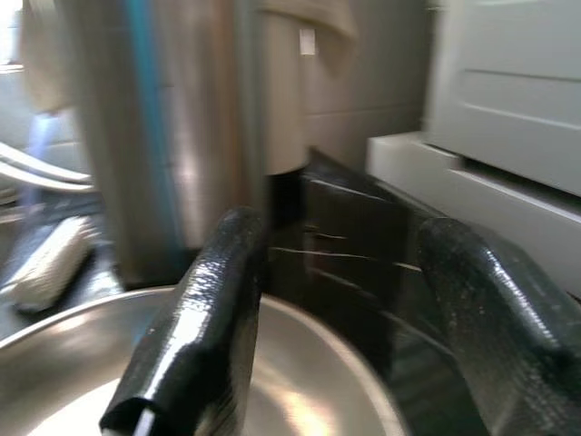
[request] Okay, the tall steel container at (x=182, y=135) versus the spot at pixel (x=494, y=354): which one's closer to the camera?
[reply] the spot at pixel (x=494, y=354)
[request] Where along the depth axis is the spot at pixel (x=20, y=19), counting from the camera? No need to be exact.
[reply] 0.25 m
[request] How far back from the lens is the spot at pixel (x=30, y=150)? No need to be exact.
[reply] 0.36 m
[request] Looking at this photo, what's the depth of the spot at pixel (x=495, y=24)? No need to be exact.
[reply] 0.32 m
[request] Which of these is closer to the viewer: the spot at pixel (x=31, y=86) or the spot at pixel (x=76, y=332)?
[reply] the spot at pixel (x=76, y=332)
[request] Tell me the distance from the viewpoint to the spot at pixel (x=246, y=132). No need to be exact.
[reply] 0.22 m
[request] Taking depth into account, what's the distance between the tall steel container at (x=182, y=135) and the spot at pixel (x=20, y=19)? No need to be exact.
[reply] 0.15 m
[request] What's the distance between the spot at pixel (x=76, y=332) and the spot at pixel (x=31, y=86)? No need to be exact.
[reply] 0.20 m
